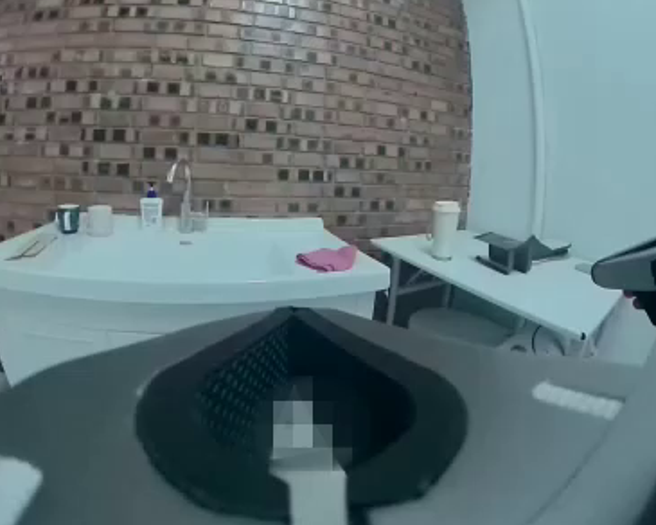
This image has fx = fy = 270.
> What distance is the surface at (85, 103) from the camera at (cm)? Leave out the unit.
61.3
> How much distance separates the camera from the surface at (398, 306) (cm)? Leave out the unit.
128.6
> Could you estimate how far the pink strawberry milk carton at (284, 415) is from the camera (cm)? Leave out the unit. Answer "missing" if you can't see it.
missing
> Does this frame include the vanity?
yep
